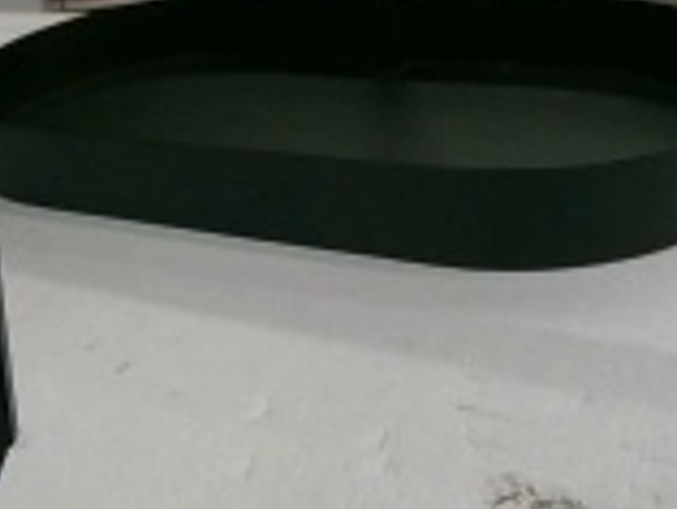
So how far away from us is the surface at (506, 97) in this picture? I need it in meters. Number only. Answer: 0.362
What depth does the camera see the surface at (217, 420) at? I need it in meters. Number only. Answer: 0.207
Who's farther from the camera here, the surface at (58, 114) or the surface at (390, 140)? Answer: surface at (58, 114)
What's the camera's distance to the surface at (247, 433)? I need it in meters. Number only. Answer: 0.202
How far away from the viewer does the surface at (53, 407) sit? I need it in meters. Number only. Answer: 0.216
